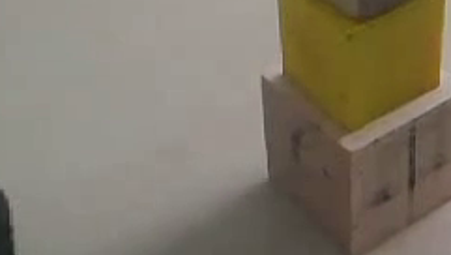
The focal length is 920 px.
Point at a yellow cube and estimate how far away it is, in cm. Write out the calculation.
Position in the image: (358, 68)
Endpoints: (284, 50), (441, 62)
Size in pixels = √((441 − 284)² + (62 − 50)²) = 157 px
Actual size ≈ 8.0 cm
Depth = focal length × actual size ÷ size in pixels = 920 × 8.0 ÷ 157 = 46.9 cm
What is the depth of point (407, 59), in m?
0.451
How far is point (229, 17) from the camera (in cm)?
66.6
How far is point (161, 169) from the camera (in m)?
0.541
